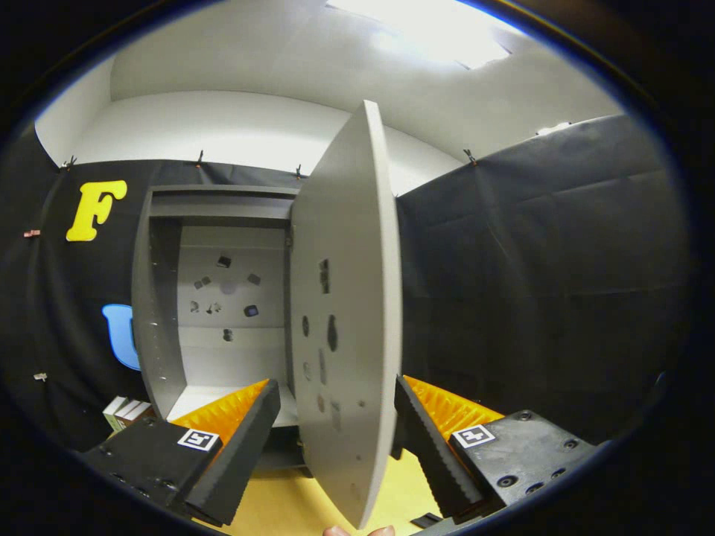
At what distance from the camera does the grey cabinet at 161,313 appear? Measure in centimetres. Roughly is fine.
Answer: about 45 centimetres
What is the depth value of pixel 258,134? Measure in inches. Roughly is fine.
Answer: about 41 inches
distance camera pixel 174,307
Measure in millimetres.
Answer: about 559 millimetres
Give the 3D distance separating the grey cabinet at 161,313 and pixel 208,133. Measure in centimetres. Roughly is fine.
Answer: about 109 centimetres
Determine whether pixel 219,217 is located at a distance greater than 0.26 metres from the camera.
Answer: yes
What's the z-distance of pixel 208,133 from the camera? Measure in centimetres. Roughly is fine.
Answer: about 91 centimetres
